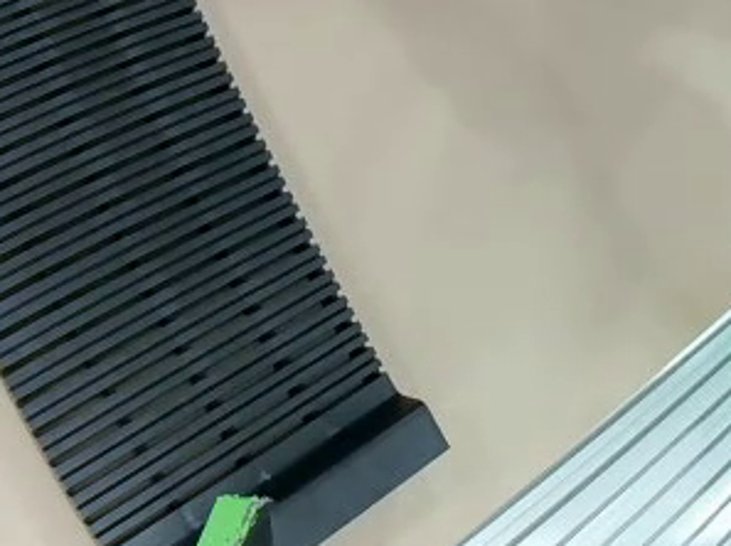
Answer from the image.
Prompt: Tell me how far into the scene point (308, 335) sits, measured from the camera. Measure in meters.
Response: Roughly 0.47 meters

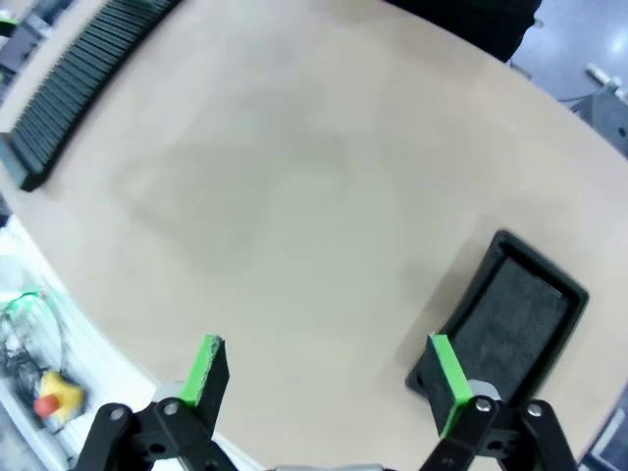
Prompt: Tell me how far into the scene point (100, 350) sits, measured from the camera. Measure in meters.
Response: Roughly 0.57 meters

